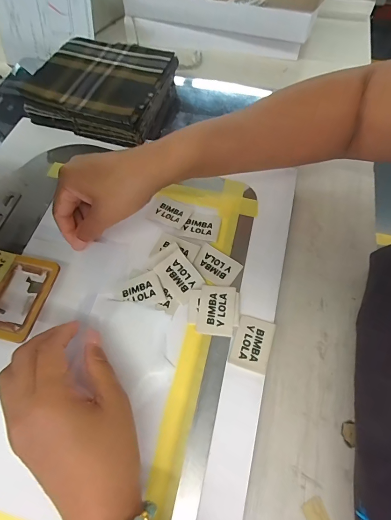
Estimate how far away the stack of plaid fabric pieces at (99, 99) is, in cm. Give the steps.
Edges: (21, 91), (175, 91)
Physical span ≈ 21.6 cm
Span in pixels = 175 - 21 = 154 px
Focal length ≈ 300 px
Depth = focal length * physical span / span in pixels = 300 * 21.6 / 154 = 42.1 cm
